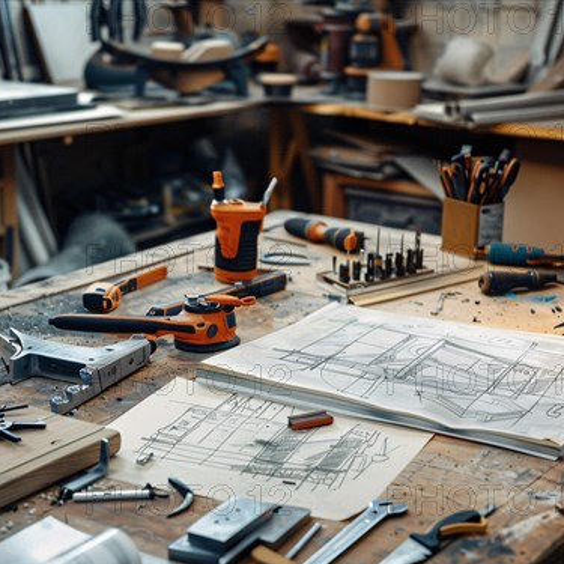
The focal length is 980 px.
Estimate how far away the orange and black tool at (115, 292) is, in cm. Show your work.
Edges: (82, 301), (166, 276)
Actual size across the line of sight ≈ 16.3 cm
Apparent size = √((166 - 82)² + (301 - 276)²) = 88 px
Depth = focal length × actual size / apparent size = 980 × 16.3 / 88 = 181.5 cm
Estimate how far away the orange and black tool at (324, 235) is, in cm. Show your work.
Edges: (284, 221), (364, 246)
Actual size across the line of sight ≈ 19.0 cm
Apparent size = √((364 - 284)² + (246 - 221)²) = 84 px
Depth = focal length × actual size / apparent size = 980 × 19.0 / 84 = 221.7 cm
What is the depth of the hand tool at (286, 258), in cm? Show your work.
Edges: (260, 258), (311, 260)
Actual size across the line of sight ≈ 11.2 cm
Apparent size = √((311 - 260)² + (260 - 258)²) = 51 px
Depth = focal length × actual size / apparent size = 980 × 11.2 / 51 = 215.2 cm
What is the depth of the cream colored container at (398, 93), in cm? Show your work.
Edges: (366, 90), (421, 90)
Actual size across the line of sight ≈ 21.3 cm
Apparent size = 421 - 366 = 55 px
Depth = focal length × actual size / apparent size = 980 × 21.3 / 55 = 379.5 cm
